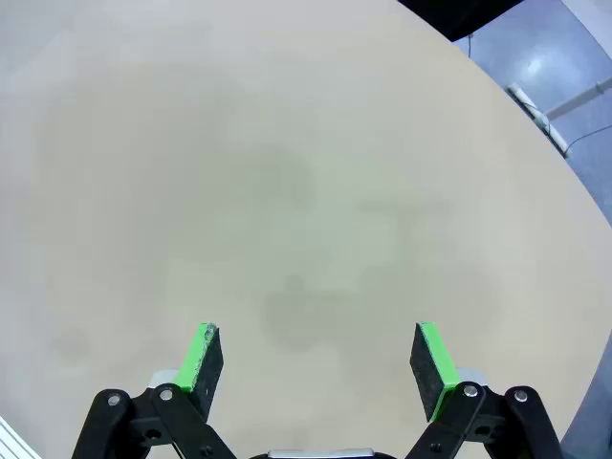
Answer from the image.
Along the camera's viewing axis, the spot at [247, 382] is 0.246 m out.
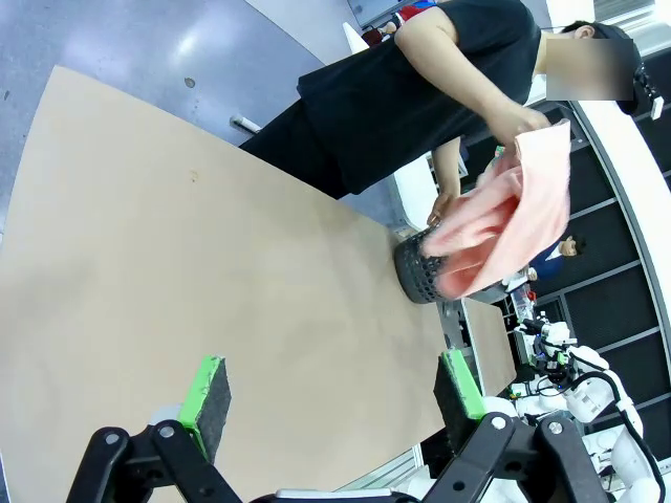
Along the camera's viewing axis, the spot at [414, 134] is 0.773 m out.
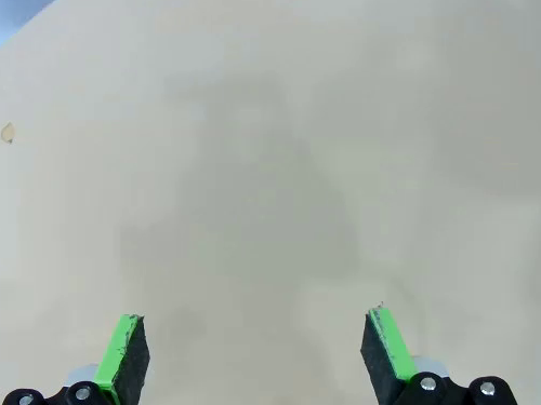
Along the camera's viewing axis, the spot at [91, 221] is 0.265 m out.
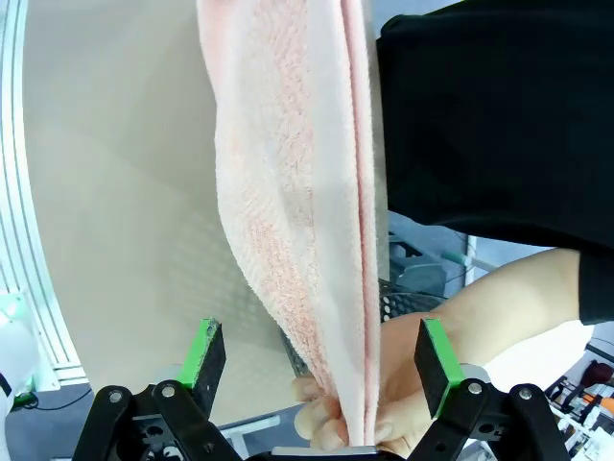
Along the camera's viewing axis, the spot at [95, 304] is 0.478 m out.
